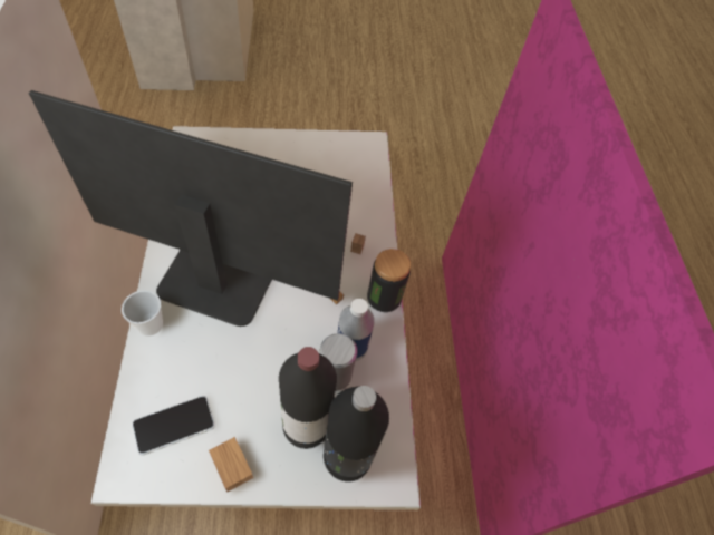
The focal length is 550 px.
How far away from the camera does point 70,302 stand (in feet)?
3.955

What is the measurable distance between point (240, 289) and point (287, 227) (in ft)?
0.943

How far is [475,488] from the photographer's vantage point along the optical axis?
5.075ft

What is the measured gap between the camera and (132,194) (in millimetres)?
980

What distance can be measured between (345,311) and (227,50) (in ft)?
5.645

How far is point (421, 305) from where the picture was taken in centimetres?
187.4

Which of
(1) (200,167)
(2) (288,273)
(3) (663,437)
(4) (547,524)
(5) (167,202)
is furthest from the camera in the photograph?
(4) (547,524)

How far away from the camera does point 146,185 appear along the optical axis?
0.942m

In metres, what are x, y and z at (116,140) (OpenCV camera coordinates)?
(-0.391, -0.206, 0.864)

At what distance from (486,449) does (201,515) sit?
78.4 cm

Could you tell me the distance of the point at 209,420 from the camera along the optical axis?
0.989 meters

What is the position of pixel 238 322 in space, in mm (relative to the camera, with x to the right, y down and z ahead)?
(-243, 113, 1102)

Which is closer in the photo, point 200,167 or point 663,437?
point 663,437

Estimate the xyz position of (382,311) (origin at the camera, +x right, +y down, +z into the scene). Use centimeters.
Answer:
(5.2, 9.2, 114.8)

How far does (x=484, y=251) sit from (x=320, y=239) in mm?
728

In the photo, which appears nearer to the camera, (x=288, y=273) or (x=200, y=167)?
(x=200, y=167)

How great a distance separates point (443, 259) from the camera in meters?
1.962

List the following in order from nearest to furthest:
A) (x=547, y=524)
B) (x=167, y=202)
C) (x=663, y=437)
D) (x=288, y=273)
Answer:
(x=663, y=437), (x=167, y=202), (x=288, y=273), (x=547, y=524)

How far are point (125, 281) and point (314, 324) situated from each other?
0.753m

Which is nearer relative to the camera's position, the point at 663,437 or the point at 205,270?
the point at 663,437

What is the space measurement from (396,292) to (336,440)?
0.370 metres

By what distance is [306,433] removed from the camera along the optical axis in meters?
0.904

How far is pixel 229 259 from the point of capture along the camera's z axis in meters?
1.060
